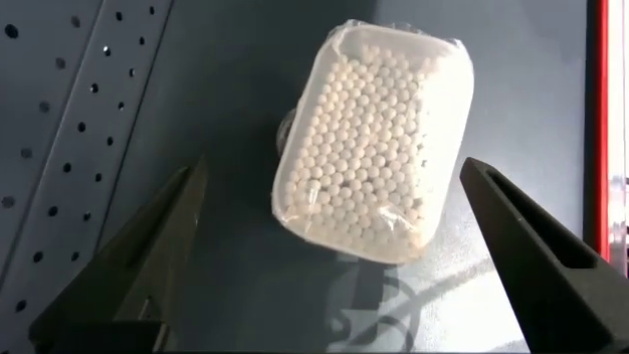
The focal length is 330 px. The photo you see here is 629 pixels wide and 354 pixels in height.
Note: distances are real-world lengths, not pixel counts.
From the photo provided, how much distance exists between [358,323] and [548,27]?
0.703ft

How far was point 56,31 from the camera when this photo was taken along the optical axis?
0.182 metres

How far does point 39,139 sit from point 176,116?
0.083m

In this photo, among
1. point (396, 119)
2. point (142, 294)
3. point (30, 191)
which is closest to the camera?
point (142, 294)

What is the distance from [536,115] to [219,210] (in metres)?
0.203

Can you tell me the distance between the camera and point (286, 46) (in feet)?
0.783

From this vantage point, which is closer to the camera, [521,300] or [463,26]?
[521,300]

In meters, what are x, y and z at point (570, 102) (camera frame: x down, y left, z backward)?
(-0.044, -0.150, -0.194)

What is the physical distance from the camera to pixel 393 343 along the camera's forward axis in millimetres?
182

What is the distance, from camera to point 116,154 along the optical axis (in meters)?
0.225

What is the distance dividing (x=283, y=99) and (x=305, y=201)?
126 millimetres

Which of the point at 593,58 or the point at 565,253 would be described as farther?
the point at 593,58

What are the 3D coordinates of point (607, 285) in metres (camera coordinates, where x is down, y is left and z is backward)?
(0.025, -0.067, -0.076)

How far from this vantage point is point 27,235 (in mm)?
176

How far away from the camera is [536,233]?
0.292ft

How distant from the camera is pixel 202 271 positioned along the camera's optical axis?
0.209 m

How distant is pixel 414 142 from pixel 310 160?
3.9 cm

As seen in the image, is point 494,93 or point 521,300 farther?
point 494,93

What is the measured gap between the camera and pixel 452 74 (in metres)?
0.122

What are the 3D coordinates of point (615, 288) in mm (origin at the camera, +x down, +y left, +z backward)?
(25, -68, -75)

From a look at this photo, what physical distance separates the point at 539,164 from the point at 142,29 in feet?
0.907

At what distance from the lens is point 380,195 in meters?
0.119

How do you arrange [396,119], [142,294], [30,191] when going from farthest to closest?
[30,191]
[396,119]
[142,294]
